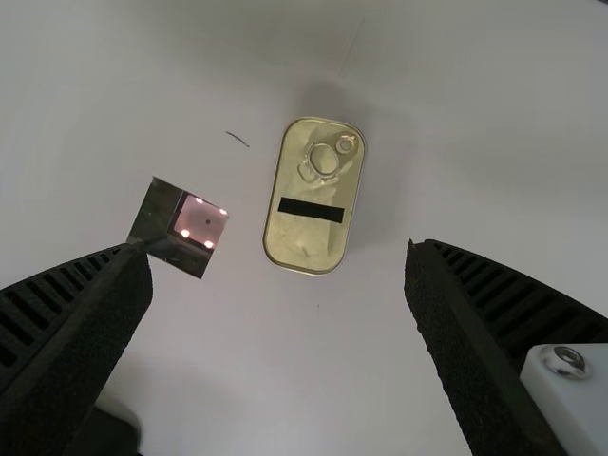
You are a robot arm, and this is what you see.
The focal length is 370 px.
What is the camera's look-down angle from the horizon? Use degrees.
Approx. 84 degrees
